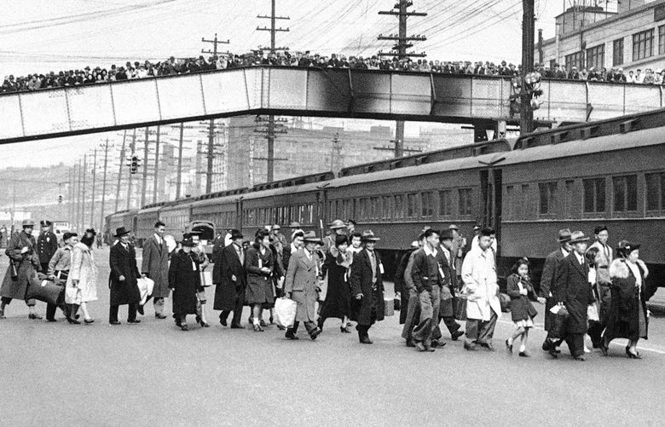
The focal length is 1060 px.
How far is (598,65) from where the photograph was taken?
79.7m

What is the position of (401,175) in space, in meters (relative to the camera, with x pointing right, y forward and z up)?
(2.12, 32.41, 1.14)

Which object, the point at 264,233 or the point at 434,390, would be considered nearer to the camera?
the point at 434,390

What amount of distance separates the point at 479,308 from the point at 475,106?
98.7 ft

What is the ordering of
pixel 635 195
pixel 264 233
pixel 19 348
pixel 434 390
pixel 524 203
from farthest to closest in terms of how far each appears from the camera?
pixel 524 203, pixel 635 195, pixel 264 233, pixel 19 348, pixel 434 390

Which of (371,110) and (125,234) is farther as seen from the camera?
(371,110)

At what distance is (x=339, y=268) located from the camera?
52.5 feet

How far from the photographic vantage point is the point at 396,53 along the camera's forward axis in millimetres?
47625

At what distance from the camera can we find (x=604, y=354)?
542 inches

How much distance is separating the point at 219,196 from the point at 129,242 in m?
40.5

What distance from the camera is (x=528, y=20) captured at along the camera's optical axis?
29859 millimetres

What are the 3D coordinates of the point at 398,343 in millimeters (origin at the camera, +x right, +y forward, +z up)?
(939, 15109, -1855)

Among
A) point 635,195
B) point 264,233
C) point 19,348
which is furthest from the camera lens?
point 635,195

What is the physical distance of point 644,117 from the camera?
2162 cm

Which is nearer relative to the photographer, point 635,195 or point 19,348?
point 19,348

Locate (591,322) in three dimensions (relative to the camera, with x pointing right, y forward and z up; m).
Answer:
(3.43, 14.09, -1.45)

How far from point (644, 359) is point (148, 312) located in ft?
35.9

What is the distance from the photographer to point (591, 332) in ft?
46.9

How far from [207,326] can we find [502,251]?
34.7 ft

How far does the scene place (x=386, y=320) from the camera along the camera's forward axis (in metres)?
19.5

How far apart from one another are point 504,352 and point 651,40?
61.9 m

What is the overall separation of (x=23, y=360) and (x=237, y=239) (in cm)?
529

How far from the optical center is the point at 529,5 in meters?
29.9
